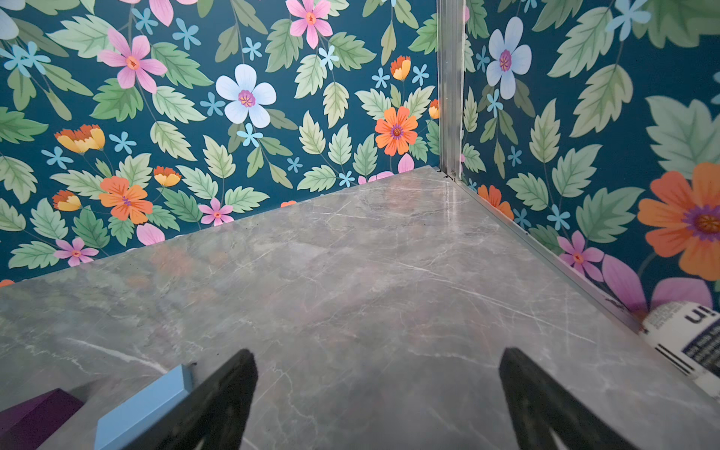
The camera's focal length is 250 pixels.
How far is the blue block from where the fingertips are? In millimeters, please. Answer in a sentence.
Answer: The gap from the gripper tips to the blue block is around 242 millimeters.
